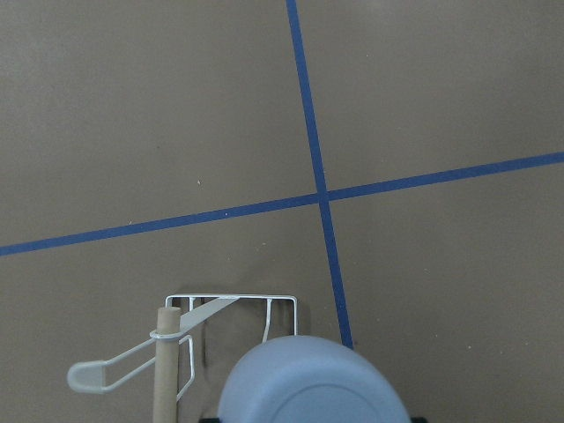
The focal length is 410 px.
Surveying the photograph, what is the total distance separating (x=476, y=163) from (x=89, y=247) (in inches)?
16.10

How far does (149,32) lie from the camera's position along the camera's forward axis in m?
0.450

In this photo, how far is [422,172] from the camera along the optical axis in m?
0.402

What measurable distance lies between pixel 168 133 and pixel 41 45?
18.9cm

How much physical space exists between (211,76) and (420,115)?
221 millimetres

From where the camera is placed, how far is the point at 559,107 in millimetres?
388

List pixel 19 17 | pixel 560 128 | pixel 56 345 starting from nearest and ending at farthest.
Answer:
1. pixel 560 128
2. pixel 56 345
3. pixel 19 17

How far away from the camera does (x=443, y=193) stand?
1.305ft

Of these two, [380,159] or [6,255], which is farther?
[6,255]

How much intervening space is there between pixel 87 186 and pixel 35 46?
0.178 meters

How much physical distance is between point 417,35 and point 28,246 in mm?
472

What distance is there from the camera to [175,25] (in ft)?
1.464

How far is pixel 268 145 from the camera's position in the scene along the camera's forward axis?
42.4cm

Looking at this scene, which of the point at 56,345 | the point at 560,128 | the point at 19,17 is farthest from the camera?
the point at 19,17

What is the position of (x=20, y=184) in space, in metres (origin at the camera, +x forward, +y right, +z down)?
(0.460, -0.295, -0.032)

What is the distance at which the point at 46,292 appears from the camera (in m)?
0.448

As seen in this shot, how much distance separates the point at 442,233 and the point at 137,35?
387mm

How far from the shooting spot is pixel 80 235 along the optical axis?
446mm

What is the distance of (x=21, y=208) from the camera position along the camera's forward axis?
458 millimetres

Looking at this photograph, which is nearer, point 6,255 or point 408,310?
point 408,310

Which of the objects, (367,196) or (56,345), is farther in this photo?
(56,345)

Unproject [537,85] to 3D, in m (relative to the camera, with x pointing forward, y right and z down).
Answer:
(0.392, 0.246, -0.124)

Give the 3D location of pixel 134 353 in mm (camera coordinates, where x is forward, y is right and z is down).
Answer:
(430, -155, 148)
